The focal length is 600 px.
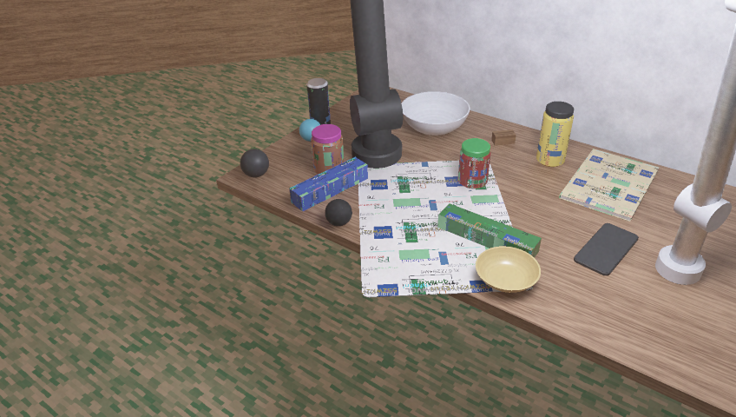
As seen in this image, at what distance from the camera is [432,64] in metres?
1.703

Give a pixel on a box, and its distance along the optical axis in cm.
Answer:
[328, 183], 130.1 cm

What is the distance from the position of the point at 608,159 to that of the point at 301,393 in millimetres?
1085

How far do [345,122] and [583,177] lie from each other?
2.037ft

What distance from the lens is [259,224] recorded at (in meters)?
2.442

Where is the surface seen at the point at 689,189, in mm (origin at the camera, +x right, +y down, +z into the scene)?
(549, -32, 1022)

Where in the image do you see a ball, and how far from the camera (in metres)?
(307, 129), 1.485 metres

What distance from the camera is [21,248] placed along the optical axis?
92.92 inches

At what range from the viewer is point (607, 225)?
1.214m

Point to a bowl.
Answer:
[508, 268]

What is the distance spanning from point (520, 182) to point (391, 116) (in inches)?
12.93

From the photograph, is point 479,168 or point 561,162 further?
point 561,162

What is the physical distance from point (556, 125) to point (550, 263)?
35.3 cm

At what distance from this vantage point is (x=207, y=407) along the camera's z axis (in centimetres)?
176.3

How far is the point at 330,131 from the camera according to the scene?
1354 mm

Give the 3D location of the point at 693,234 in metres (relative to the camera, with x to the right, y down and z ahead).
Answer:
(0.561, 0.044, 1.035)

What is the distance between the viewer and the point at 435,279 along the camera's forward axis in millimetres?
1114

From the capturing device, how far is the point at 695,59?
4.243 feet

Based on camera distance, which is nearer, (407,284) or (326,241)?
(407,284)

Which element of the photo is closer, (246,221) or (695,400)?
(695,400)
